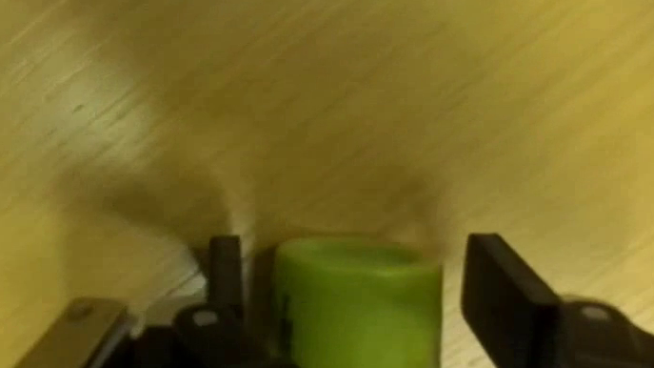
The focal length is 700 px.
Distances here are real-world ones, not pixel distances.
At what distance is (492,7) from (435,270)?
0.065 meters

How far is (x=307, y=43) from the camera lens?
0.170 metres

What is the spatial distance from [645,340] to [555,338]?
0.015 meters

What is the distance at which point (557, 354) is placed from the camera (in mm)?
129

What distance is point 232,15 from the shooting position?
6.50 inches

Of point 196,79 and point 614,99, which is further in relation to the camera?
point 614,99

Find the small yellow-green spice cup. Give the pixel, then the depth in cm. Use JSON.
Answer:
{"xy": [368, 346], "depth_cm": 15.6}

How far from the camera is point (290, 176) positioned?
177 mm

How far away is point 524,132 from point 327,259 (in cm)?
6.2

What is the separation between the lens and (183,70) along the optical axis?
0.543 ft

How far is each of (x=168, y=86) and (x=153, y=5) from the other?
0.019 m

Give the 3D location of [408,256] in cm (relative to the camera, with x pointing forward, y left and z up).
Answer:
(17.2, -1.9, -1.8)

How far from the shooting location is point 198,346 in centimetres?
11.2

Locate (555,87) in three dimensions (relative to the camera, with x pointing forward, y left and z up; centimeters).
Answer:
(18.5, -5.7, 2.4)

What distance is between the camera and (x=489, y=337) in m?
0.162

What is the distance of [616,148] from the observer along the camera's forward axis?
192 mm

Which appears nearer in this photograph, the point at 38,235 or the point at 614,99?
the point at 38,235
